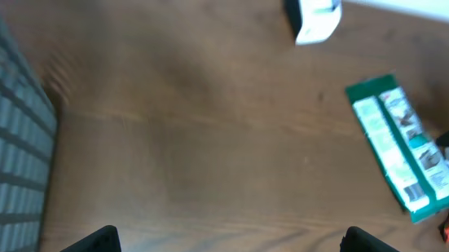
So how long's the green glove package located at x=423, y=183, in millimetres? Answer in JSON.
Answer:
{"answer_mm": 296}
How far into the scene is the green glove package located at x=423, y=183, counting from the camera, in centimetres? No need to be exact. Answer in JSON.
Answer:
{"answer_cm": 52}
